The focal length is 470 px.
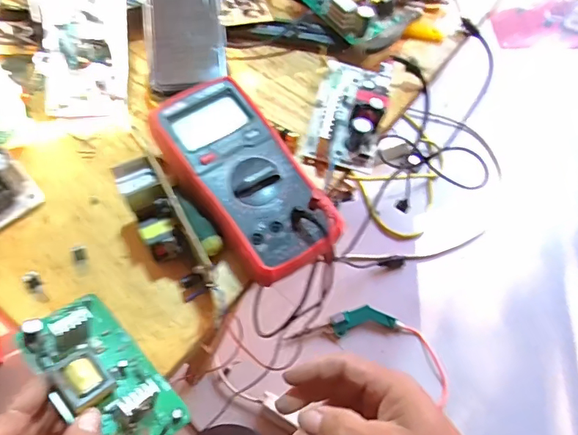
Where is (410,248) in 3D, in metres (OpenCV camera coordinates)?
(0.265, 0.068, 1.014)

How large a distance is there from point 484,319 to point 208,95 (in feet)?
2.440

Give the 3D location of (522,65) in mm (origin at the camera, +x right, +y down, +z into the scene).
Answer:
(647, -422, 1289)

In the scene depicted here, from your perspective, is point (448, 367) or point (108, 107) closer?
point (108, 107)

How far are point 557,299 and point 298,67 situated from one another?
0.766 m

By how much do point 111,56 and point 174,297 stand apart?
9.81 inches

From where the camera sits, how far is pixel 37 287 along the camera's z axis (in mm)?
378

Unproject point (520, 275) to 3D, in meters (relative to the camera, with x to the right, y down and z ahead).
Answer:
(0.462, 0.115, 0.930)

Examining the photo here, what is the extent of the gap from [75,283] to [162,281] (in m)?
0.070

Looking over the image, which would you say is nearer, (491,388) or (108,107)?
(108,107)

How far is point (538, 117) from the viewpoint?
1265 millimetres

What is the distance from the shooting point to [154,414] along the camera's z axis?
1.080ft

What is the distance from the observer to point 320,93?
1.553 ft

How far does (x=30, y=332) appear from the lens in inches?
12.80

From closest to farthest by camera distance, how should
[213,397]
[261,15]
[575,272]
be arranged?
[261,15] → [213,397] → [575,272]

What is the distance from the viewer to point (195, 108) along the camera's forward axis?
1.334 ft

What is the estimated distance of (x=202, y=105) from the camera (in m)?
0.409

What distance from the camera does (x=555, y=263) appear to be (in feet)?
3.188

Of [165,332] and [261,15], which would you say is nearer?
[165,332]

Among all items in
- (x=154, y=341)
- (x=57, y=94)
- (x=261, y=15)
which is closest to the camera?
(x=154, y=341)

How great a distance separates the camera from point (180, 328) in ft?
1.199

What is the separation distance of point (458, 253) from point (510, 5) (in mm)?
863

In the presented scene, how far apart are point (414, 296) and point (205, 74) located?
687mm
